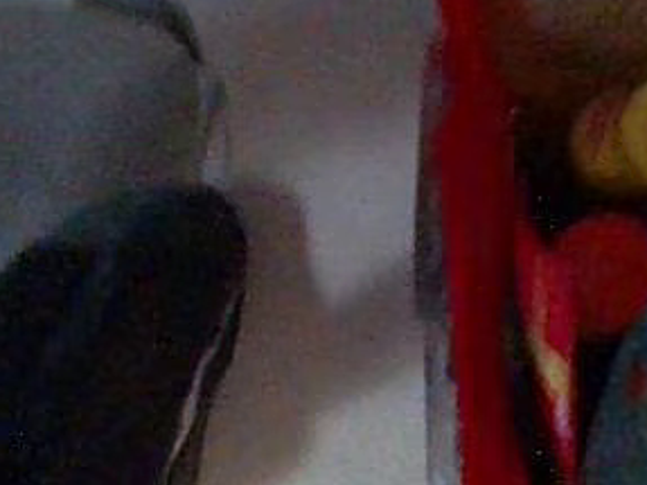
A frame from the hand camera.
Along the viewing direction, how far away is point column 341, row 204, in centimetres? Answer: 59 cm
Along the viewing direction, how far away is point column 39, row 413, in centimetres? Answer: 7 cm
Along the viewing direction, how far away is point column 199, row 231, in centimetres? Answer: 9 cm
Along the viewing direction, how far away is point column 52, row 269, in centimetres? Answer: 8 cm
Along the viewing direction, how far away is point column 226, row 253, in centimetres? Answer: 10 cm
Along the viewing direction, how far away is point column 91, row 445, in centimetres? Answer: 7 cm
how far away is point column 46, row 265 from the camera in this shot
Measure in centimetres. Answer: 8 cm
